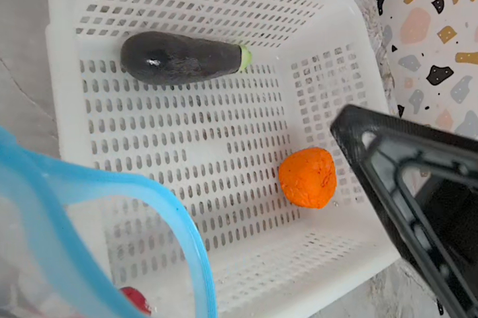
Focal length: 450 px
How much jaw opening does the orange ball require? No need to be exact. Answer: About 6 centimetres
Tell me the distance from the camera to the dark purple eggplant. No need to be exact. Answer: About 39 centimetres
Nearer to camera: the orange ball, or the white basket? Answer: The white basket
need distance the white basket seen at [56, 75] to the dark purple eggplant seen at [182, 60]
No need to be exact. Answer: About 15 centimetres
